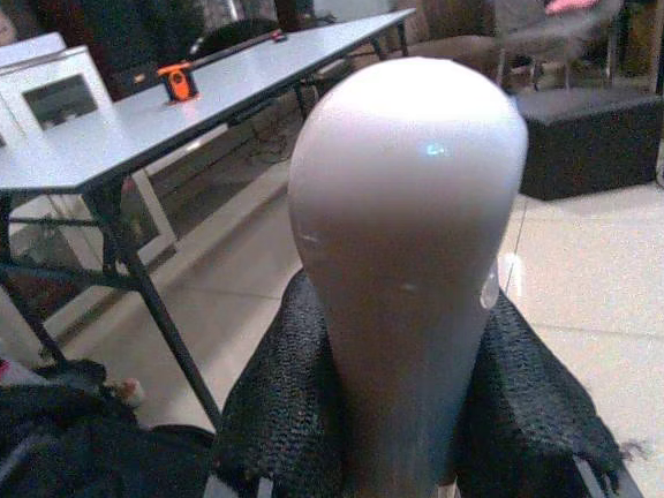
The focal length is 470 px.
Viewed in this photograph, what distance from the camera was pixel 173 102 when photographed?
106.6cm

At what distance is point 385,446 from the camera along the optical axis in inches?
2.54

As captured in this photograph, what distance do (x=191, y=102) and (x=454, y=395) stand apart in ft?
3.49

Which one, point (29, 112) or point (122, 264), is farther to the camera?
point (29, 112)

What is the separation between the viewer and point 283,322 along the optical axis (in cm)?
6.8

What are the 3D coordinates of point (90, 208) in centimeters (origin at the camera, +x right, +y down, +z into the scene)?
(-36.4, -6.1, 71.5)

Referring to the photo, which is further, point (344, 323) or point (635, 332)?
point (635, 332)

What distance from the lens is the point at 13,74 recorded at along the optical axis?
1.30 metres

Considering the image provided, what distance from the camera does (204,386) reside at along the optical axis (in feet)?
3.01

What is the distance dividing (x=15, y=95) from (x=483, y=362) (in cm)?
159.9

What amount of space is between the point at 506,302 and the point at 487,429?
0.065ft

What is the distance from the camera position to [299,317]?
0.07 meters

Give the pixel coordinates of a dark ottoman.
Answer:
[591, 138]

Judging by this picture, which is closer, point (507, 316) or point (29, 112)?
point (507, 316)

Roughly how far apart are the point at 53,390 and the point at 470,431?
102.8 centimetres

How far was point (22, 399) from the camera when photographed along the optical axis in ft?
2.87

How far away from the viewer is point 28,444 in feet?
2.75

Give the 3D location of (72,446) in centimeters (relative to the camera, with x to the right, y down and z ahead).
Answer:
(-46.8, 35.6, 85.2)
